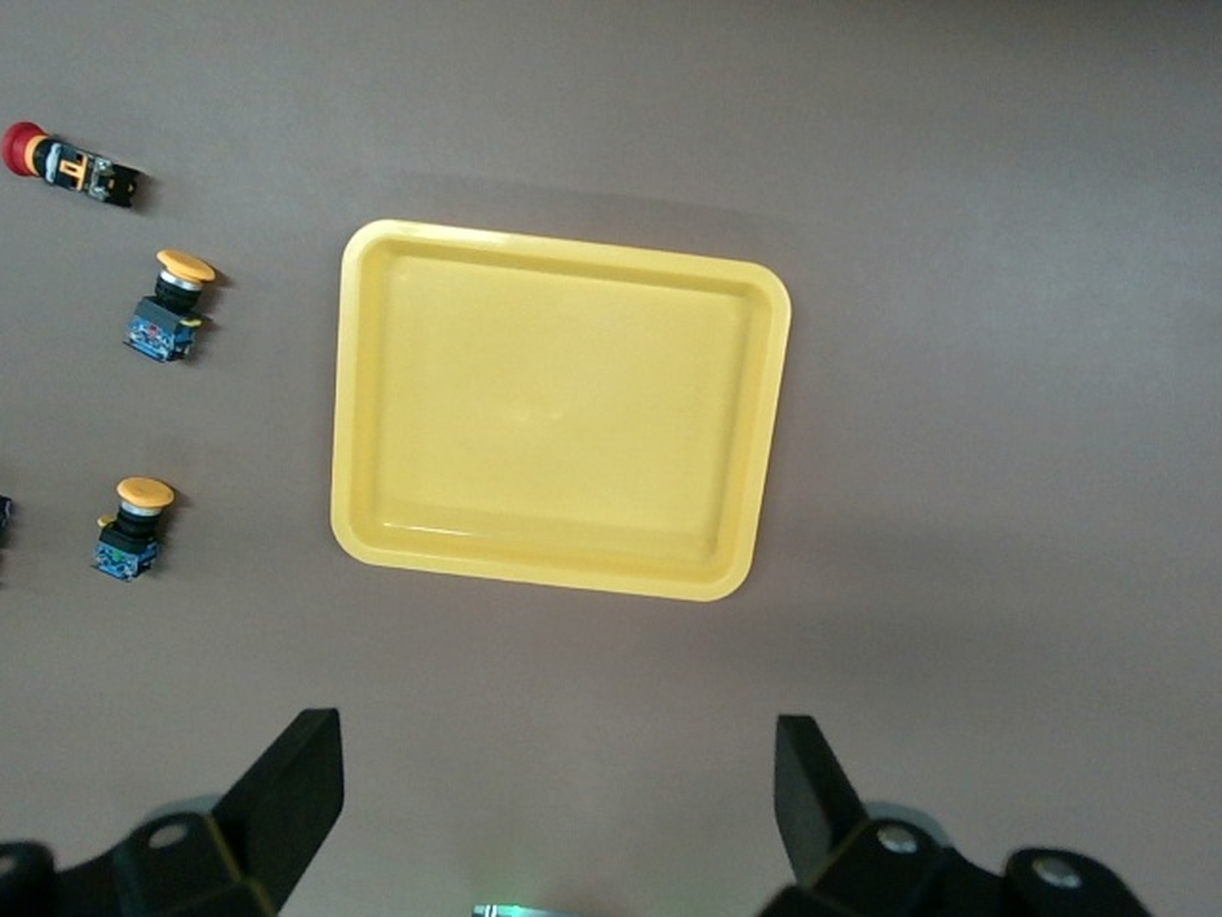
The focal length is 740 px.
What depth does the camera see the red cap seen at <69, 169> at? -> Its depth is about 20.6 inches.
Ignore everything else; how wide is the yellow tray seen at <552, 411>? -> 13.3 inches
